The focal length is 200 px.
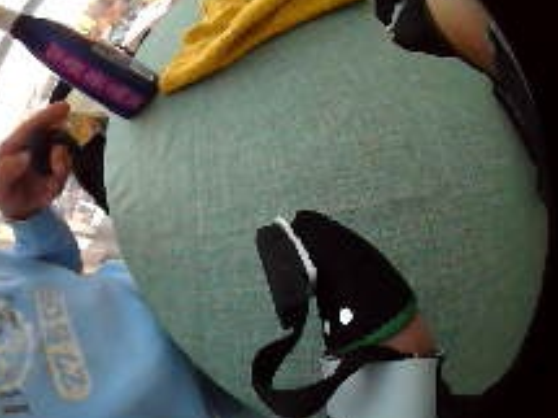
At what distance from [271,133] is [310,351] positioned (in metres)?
0.174

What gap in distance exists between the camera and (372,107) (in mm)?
154

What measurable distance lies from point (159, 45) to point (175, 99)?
0.685ft

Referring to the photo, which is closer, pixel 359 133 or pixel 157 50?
pixel 359 133

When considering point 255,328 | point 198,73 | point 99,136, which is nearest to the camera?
point 255,328

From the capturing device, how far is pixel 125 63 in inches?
7.51

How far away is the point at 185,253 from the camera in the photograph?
17.2cm

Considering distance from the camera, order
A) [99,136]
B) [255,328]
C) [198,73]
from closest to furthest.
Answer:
[255,328] < [198,73] < [99,136]

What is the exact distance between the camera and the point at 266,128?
0.580 feet

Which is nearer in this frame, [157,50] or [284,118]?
[284,118]

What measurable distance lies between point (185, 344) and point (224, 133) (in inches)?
8.30

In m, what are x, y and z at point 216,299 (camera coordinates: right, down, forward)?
(-0.048, 0.077, 0.154)

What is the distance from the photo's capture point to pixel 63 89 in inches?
13.21

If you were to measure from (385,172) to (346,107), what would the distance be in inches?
2.42

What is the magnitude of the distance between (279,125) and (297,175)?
0.050 m

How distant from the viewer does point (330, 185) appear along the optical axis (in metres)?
0.151

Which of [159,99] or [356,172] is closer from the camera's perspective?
[356,172]

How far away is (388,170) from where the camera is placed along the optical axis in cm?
14.2

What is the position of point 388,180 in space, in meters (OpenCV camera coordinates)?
(0.078, -0.020, 0.141)

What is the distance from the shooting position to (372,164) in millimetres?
146

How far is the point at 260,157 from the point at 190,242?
0.101 m

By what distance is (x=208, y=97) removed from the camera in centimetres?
20.7

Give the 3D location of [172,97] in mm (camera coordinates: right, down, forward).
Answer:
(-135, -160, 229)
